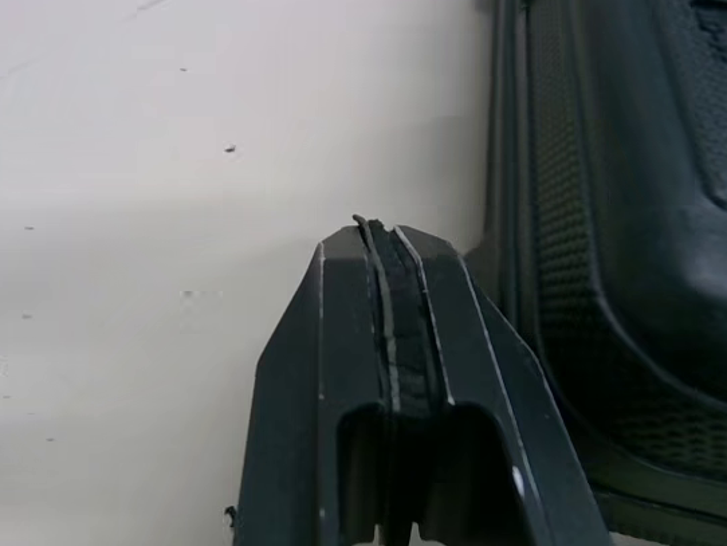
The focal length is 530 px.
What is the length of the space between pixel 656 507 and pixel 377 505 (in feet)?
0.13

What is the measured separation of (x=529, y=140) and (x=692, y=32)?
3.1 centimetres

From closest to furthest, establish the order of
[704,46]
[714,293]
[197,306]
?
[714,293]
[704,46]
[197,306]

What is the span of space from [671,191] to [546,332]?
0.081 ft

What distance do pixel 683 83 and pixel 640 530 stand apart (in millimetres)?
66

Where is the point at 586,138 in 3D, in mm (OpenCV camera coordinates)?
(35, -21, 82)

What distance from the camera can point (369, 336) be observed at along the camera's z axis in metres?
0.06

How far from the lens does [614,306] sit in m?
0.07

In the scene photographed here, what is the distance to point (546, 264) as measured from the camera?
8.2 centimetres

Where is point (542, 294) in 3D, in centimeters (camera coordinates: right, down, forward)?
(2.7, 0.3, 8.0)

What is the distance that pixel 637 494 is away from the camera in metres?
0.07

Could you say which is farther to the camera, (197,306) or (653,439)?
(197,306)

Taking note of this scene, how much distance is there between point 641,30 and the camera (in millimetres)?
88

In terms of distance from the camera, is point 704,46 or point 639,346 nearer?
point 639,346

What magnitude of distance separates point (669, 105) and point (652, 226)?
2.2 cm

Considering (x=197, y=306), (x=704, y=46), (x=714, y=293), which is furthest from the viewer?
(x=197, y=306)

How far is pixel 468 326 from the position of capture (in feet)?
0.21

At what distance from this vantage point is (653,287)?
6.3cm

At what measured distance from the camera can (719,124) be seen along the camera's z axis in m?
0.07

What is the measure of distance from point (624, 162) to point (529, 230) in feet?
0.07

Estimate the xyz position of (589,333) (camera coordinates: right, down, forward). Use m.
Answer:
(0.029, 0.008, 0.068)

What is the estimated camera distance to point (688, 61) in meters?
0.08

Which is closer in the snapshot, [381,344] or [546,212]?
[381,344]
